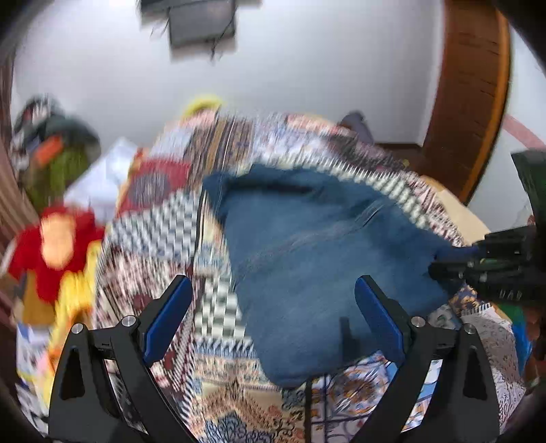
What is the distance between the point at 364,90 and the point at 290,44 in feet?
2.38

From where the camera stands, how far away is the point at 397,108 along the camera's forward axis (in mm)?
1528

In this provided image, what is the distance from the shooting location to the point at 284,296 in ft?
0.61

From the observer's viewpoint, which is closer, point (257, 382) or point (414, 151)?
point (257, 382)

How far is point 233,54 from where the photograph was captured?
102.0 cm

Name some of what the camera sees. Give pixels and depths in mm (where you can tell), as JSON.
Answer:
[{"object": "patchwork bedspread", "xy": [153, 258], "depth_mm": 314}, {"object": "wooden door", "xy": [474, 85]}]

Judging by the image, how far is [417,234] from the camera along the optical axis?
0.20m

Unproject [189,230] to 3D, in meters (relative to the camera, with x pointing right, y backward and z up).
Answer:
(-0.153, -0.359, -0.020)

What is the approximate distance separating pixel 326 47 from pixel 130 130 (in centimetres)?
152.3

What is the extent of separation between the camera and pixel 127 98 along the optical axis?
38.89 inches

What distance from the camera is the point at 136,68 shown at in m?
0.87

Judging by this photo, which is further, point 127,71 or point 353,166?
point 127,71

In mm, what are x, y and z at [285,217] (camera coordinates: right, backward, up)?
(14, -251, 2)

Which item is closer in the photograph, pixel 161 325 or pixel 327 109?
pixel 161 325

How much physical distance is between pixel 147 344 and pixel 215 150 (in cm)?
53.5

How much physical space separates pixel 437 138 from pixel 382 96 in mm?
766

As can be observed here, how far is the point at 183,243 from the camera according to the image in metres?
0.35

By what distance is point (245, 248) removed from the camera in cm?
23.5
